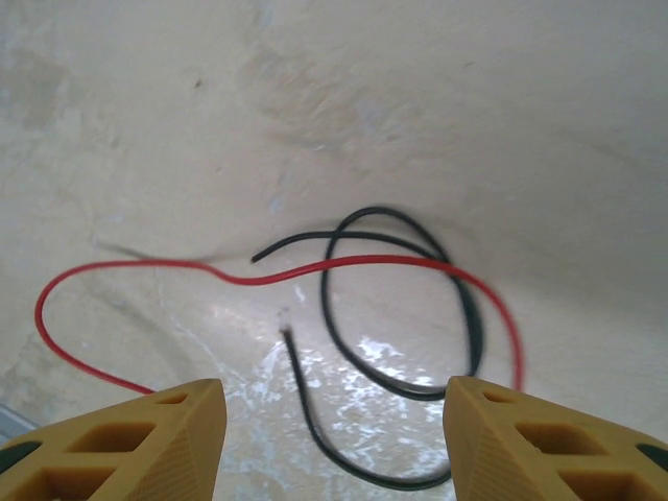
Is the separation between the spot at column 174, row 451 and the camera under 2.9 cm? no
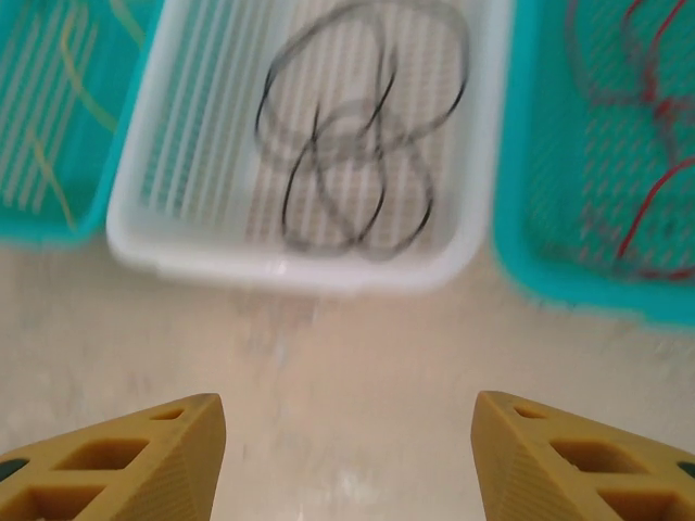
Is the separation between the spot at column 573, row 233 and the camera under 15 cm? no
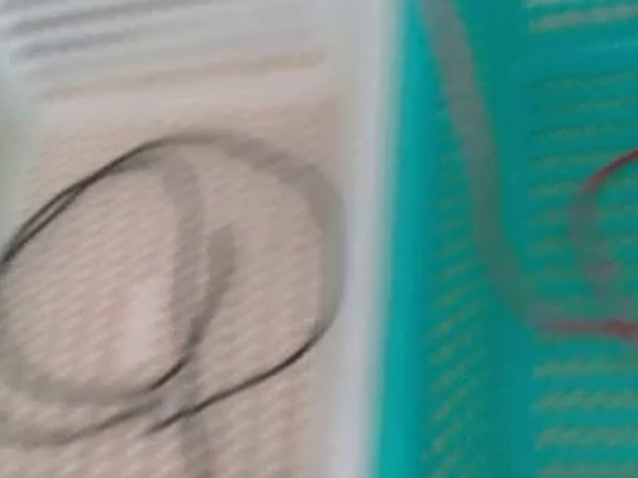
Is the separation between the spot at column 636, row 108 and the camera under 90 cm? yes
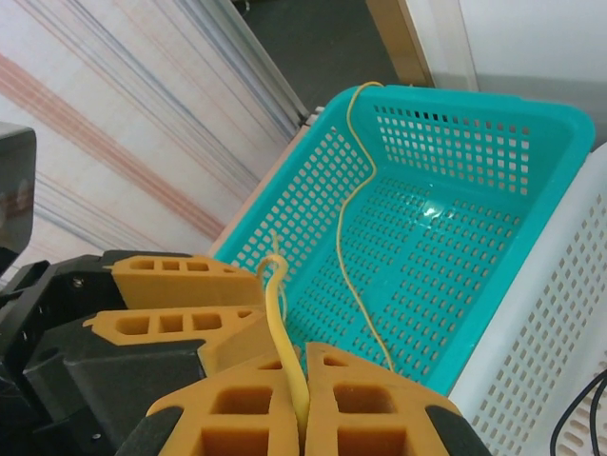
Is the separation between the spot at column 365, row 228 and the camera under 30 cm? no
